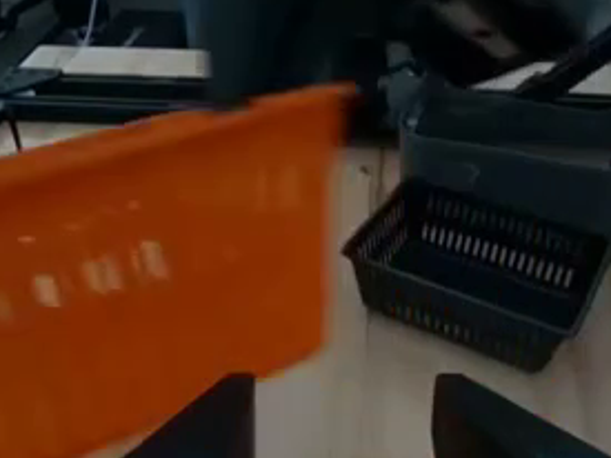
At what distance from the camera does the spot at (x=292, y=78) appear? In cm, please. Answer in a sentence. Judging by eye, the spot at (x=292, y=78) is 19.4 cm from the camera.
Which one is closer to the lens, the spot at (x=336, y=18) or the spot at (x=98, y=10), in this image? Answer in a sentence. Of the spot at (x=336, y=18) and the spot at (x=98, y=10), the one in front from the camera's view is the spot at (x=336, y=18).
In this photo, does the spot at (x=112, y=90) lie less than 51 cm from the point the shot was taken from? no
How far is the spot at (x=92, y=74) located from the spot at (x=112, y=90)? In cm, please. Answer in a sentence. A string stretched from the spot at (x=92, y=74) to the spot at (x=112, y=90) would measure 5.0 cm.
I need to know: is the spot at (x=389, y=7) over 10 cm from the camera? yes
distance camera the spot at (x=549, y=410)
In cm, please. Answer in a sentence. The z-distance from the camera to the spot at (x=549, y=410) is 44.6 cm.
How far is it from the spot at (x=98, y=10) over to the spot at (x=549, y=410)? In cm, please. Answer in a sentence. The direct distance between the spot at (x=98, y=10) and the spot at (x=549, y=410) works out to 313.4 cm.
